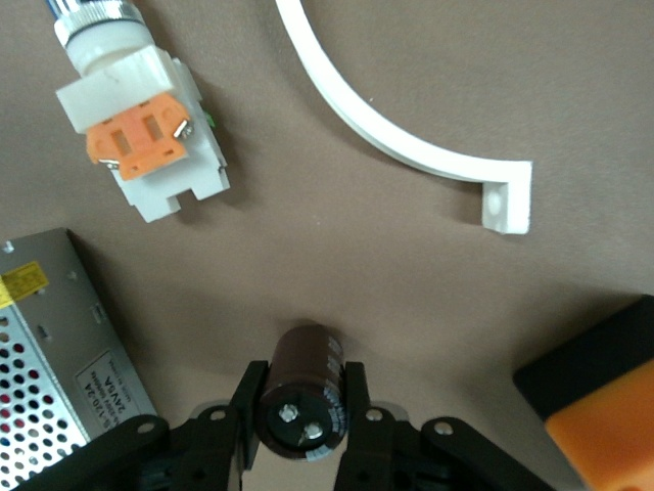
Q: Is the point at x=539, y=352 more than 92 millimeters from where the picture was taken? True or false?
A: True.
Q: Find the capacitor. Give the pixel, then the depth in millimeters. Answer 'can't see it' if you can't see it.
A: x=302, y=395, 124 millimeters
Q: Estimate the distance from the camera to the point at x=215, y=340.
A: It's 171 millimeters away.
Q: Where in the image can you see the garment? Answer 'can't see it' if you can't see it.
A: can't see it
